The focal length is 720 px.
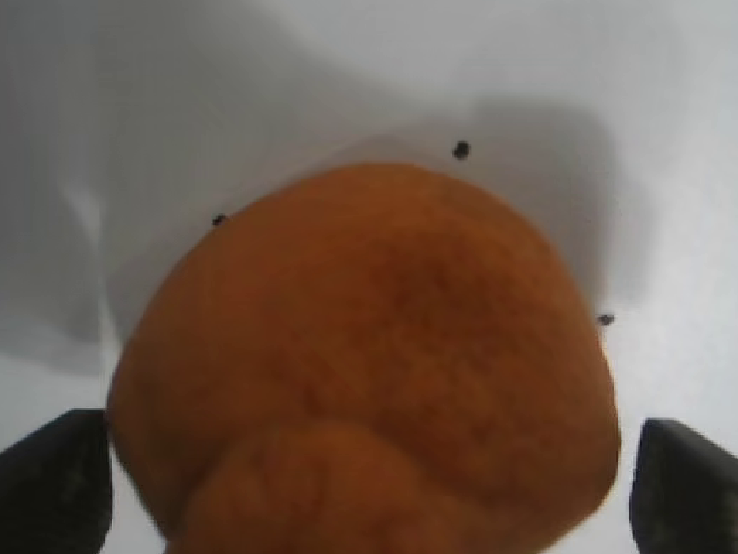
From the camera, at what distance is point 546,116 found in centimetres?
12.4

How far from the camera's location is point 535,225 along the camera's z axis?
130mm

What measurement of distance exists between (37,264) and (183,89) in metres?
0.043

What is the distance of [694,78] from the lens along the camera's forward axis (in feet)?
0.397

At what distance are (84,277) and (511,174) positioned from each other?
0.264 feet

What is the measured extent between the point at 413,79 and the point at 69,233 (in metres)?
0.068

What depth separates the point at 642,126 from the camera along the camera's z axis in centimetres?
12.4

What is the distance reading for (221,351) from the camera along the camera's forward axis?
0.324 ft

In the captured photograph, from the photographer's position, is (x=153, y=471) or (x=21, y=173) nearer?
(x=153, y=471)

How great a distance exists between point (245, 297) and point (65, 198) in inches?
2.00

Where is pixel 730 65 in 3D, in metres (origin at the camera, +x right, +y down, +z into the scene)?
(0.059, -0.035, 0.120)

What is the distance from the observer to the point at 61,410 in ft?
0.477

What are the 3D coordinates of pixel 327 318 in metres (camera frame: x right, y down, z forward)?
(-0.006, 0.006, 0.099)

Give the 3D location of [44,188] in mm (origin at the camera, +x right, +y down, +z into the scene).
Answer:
(-58, -16, 131)

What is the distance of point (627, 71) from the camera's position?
121 millimetres

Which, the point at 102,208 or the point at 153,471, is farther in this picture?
the point at 102,208

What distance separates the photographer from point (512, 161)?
0.414 feet

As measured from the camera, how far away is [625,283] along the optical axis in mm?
133

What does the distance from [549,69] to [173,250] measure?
0.073m

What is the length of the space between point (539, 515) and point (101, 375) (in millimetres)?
88
